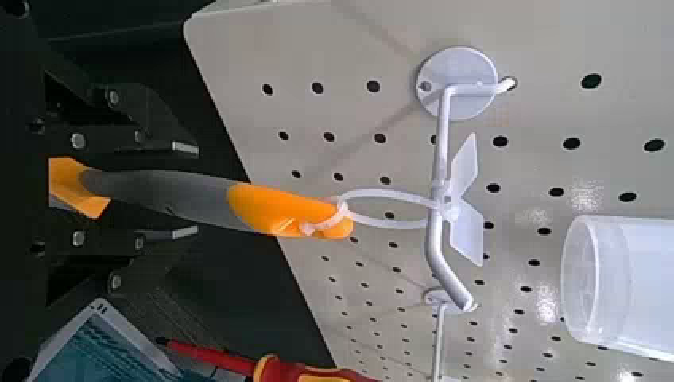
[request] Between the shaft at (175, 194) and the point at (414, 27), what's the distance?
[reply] It comes to 4.5 inches.
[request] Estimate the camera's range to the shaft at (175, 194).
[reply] Approximately 5.0 inches.
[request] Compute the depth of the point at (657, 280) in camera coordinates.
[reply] 2.7 inches.
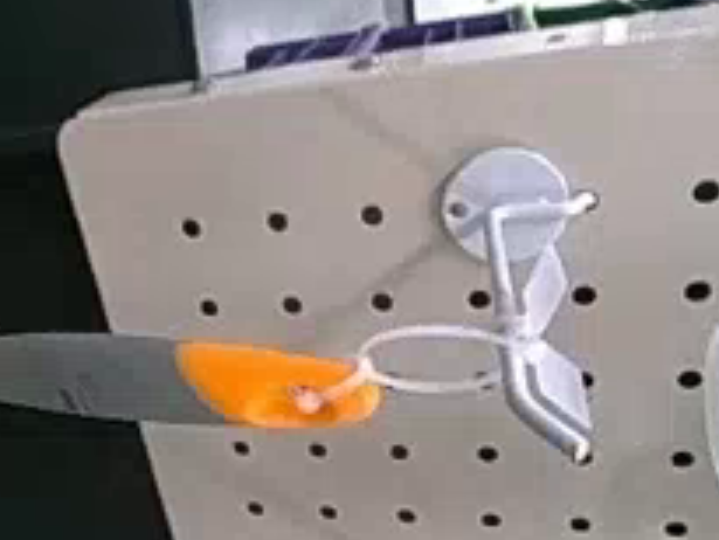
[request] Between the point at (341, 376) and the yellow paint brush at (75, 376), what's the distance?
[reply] It comes to 2.4 inches.
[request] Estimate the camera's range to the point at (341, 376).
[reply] Approximately 6.3 inches.
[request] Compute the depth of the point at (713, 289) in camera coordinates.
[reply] 8.8 inches.
